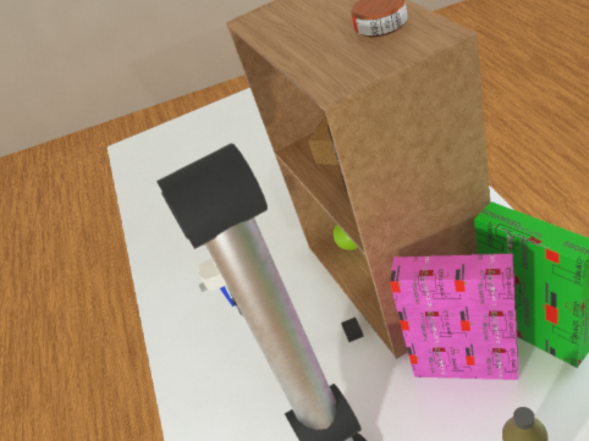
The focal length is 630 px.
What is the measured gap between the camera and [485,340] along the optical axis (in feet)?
3.512

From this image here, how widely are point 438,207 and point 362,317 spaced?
0.380 meters

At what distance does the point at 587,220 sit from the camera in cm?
228.2

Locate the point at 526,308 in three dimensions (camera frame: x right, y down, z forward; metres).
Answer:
(0.420, 0.160, 1.117)

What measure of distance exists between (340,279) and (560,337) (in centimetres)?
50.5

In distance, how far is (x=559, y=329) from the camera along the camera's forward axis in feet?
3.554

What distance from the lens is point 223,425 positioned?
1.240m

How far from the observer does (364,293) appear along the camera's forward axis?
1378 mm

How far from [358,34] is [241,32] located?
232mm

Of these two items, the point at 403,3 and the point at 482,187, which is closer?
the point at 403,3

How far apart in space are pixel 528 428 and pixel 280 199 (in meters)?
0.979

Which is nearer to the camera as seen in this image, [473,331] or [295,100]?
[473,331]

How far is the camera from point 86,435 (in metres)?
2.200

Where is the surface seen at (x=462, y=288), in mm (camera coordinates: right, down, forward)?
(269, 109, 991)

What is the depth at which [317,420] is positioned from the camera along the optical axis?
94.4 cm

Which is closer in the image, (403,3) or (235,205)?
(235,205)

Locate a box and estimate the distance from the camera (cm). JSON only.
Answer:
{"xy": [457, 315], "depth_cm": 104.1}

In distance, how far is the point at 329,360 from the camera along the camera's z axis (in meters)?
1.282
